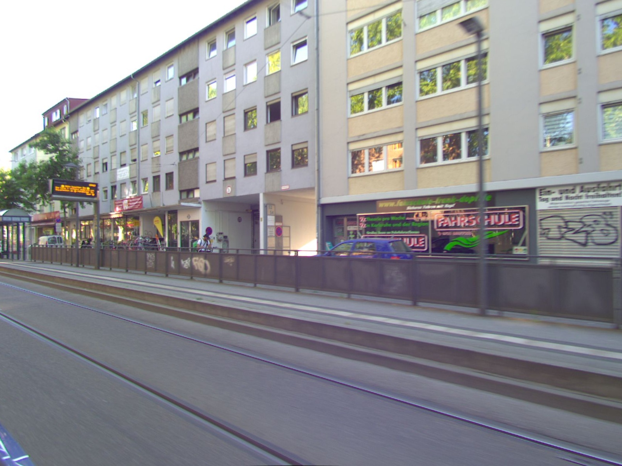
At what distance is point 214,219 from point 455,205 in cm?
1736

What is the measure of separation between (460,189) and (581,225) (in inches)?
158

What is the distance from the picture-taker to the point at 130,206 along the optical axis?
30530 millimetres

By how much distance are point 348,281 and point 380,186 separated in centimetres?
1034

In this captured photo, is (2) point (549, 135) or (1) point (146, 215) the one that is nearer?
(2) point (549, 135)

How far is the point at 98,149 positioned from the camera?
124ft

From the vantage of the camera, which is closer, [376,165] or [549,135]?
[549,135]

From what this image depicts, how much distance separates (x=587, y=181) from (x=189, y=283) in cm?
1280

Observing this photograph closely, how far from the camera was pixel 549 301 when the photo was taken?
18.9ft

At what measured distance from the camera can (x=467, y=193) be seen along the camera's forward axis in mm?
15184

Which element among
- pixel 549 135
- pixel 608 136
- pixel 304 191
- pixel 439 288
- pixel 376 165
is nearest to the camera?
pixel 439 288

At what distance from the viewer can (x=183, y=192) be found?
92.8ft

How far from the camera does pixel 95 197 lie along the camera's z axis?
15.4 meters

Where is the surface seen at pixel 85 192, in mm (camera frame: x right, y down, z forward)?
(-9016, -1563, 15176)

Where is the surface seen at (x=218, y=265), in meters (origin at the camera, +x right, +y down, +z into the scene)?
(-2.60, 0.89, 10.75)

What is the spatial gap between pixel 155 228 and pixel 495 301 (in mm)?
31420

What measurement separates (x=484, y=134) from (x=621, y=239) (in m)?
9.33

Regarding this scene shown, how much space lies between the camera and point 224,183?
24894 millimetres

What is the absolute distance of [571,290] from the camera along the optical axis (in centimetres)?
560

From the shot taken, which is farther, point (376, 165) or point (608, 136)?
point (376, 165)

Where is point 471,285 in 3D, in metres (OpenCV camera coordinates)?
(2.62, 0.83, 6.46)

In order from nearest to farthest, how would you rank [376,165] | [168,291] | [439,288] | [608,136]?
[439,288] < [168,291] < [608,136] < [376,165]

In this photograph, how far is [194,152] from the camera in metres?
27.5
